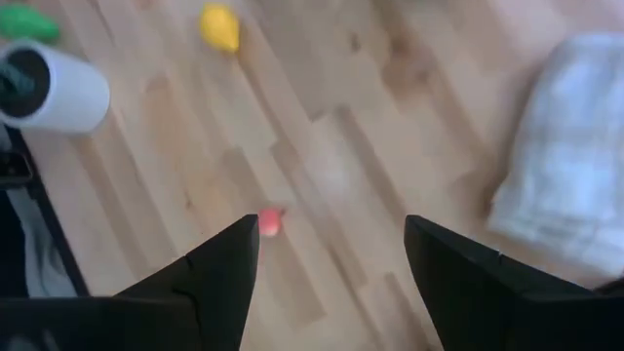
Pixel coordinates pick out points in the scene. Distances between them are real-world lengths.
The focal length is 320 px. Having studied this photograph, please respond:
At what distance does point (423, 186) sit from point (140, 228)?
34.0cm

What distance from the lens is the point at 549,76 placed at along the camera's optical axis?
291 millimetres

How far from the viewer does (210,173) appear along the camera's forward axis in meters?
0.378

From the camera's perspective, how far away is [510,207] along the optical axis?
29.4 centimetres

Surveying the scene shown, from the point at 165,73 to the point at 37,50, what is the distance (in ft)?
0.416

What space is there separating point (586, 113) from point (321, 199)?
9.88 inches

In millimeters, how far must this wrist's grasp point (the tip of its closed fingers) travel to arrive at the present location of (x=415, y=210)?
247

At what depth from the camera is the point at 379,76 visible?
0.343 m

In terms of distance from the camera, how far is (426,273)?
0.323 feet

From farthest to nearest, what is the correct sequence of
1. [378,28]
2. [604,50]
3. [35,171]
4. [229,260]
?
[35,171] > [378,28] > [604,50] > [229,260]

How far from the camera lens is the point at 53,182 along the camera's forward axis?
1.382ft

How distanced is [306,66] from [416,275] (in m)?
0.298

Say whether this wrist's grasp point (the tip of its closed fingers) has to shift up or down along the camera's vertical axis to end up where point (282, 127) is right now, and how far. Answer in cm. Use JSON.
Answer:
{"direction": "up", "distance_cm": 7.1}

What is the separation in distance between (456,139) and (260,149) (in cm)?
21.2

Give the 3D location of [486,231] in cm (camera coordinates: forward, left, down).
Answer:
(32.2, -17.9, 5.9)

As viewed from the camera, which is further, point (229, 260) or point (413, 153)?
point (413, 153)

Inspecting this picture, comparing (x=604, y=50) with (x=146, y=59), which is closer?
(x=604, y=50)

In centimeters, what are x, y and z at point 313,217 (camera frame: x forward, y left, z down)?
(35.4, -0.4, 4.9)

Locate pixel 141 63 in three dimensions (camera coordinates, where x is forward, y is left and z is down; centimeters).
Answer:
(39.9, 21.3, -13.8)

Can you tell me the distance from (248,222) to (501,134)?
1.022ft

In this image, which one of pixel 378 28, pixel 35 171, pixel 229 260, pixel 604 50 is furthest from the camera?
pixel 35 171

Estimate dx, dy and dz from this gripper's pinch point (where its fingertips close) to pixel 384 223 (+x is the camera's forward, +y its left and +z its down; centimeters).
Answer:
(23.1, -6.9, 3.5)

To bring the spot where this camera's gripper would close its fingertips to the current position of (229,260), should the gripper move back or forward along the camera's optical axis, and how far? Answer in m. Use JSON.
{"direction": "back", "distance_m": 0.034}

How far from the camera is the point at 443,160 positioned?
1.081ft

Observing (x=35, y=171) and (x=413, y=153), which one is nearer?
(x=413, y=153)

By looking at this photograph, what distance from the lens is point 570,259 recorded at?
0.292m

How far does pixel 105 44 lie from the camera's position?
1.345 feet
